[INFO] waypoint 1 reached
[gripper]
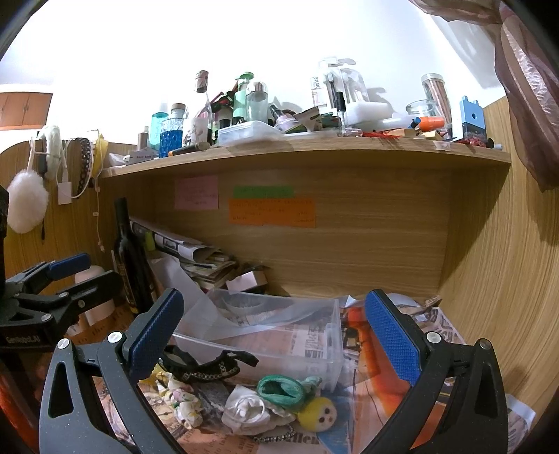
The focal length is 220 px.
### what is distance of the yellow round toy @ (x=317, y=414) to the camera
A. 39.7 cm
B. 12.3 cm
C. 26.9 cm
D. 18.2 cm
D.

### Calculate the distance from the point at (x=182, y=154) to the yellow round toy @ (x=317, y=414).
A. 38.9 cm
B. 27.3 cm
A.

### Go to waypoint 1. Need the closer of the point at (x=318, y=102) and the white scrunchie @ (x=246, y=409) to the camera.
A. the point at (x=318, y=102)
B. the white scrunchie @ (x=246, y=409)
B.

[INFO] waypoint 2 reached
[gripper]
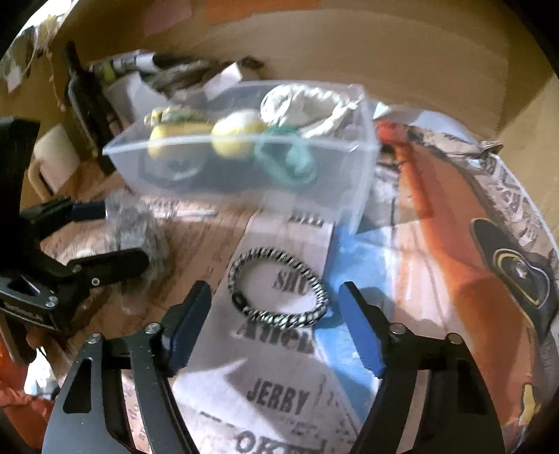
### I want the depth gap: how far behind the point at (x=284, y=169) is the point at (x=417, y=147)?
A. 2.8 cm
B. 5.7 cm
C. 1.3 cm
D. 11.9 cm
D.

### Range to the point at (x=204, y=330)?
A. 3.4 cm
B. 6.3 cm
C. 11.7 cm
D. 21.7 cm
C.

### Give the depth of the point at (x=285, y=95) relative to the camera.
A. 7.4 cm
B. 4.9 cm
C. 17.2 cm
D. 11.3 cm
C.

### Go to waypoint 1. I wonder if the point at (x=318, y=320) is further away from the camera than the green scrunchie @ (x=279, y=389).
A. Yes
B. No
A.

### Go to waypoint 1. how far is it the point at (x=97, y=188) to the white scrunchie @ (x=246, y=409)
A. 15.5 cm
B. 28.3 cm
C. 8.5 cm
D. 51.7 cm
D.

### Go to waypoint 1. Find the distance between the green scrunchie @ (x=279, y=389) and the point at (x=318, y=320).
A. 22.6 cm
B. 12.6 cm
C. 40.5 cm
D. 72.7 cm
A.

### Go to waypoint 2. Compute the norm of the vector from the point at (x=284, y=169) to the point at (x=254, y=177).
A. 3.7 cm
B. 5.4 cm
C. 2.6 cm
C.

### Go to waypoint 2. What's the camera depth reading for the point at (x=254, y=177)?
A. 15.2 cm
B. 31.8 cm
A.

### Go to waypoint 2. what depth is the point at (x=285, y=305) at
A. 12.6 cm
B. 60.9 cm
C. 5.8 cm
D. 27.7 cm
A.

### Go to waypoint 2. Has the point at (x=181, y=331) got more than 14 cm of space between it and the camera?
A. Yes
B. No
B.

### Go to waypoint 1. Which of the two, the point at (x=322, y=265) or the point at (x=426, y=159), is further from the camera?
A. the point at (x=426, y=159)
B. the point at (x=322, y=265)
B.

